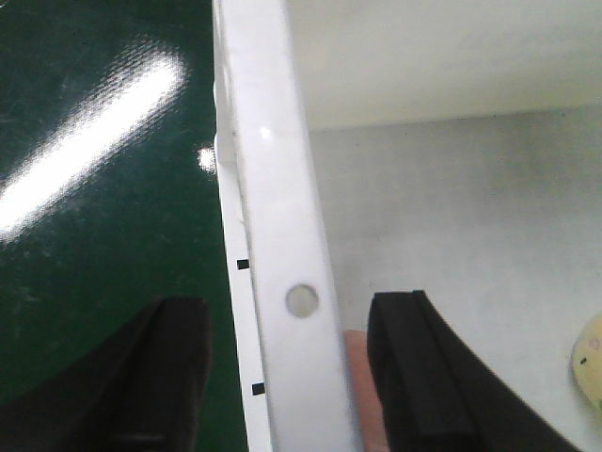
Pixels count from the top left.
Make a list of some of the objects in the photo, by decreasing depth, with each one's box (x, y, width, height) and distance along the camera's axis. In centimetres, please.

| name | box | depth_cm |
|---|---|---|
| white plastic bin | [214, 0, 388, 452] | 35.0 |
| pale yellow object | [572, 315, 30, 97] | 30.7 |
| pink object | [343, 331, 46, 121] | 23.9 |

